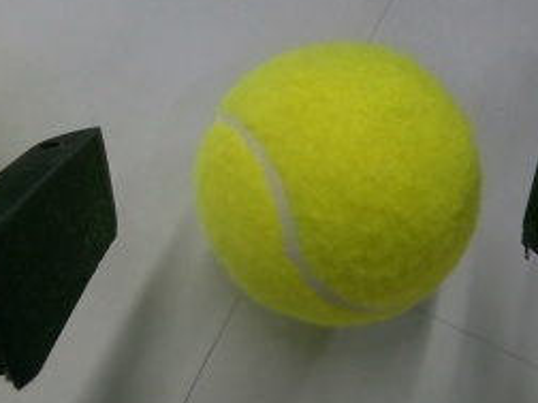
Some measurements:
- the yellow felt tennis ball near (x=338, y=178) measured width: 2 inches
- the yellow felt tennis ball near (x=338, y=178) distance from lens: 3 inches
